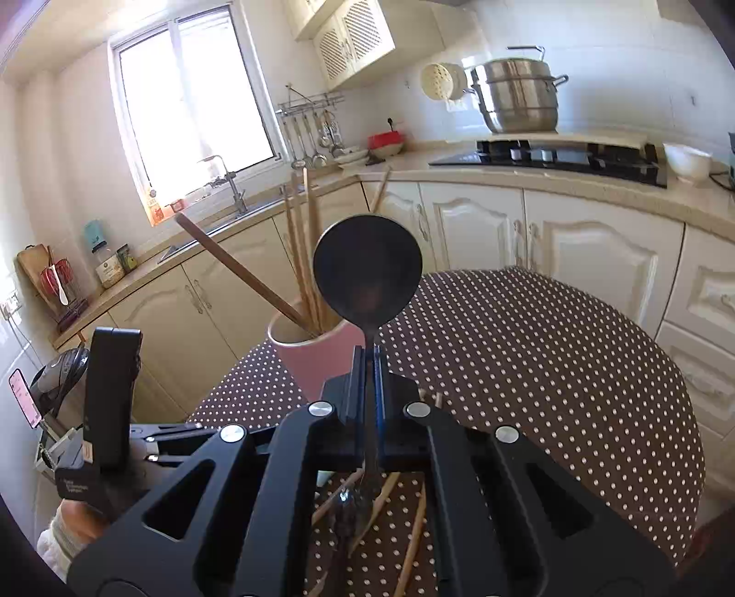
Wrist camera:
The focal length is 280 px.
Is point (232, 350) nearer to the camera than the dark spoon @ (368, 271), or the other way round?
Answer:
dark spoon @ (368, 271)
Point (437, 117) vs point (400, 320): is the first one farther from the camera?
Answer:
yes
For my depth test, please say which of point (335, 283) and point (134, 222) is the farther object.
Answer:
point (134, 222)
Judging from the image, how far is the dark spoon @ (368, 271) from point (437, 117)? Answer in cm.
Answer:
158.8
